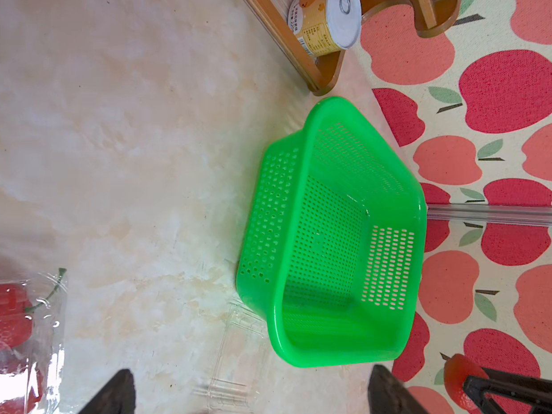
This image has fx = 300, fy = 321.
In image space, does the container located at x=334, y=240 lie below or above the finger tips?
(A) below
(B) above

(B)

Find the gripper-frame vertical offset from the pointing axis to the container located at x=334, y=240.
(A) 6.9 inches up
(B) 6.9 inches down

(B)

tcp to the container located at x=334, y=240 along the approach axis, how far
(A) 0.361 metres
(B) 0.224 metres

(A)

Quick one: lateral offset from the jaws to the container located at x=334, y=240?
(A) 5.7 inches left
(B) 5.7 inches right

(B)

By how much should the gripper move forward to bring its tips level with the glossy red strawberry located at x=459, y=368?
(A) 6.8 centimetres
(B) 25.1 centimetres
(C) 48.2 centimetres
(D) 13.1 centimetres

(D)

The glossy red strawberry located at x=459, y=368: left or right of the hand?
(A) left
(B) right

(B)

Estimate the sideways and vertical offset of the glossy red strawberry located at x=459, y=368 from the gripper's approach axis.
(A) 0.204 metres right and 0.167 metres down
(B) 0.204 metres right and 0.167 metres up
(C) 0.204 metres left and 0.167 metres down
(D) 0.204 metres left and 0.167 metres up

(A)

